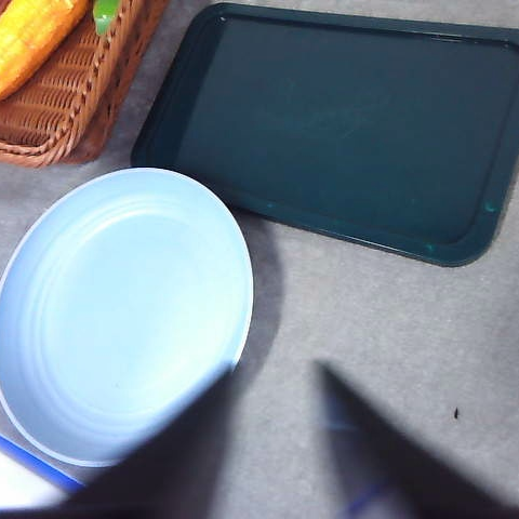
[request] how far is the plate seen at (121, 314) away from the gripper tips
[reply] 24.8 centimetres.
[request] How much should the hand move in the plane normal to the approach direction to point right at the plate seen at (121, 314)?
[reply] 10.9 centimetres left, then 9.0 centimetres down.
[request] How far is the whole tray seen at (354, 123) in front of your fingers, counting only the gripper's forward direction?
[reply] 23.4 centimetres.
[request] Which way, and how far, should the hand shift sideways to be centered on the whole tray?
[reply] 5.2 centimetres right.
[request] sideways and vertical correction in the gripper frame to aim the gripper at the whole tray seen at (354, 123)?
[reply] 5.2 centimetres right, then 3.8 centimetres up.
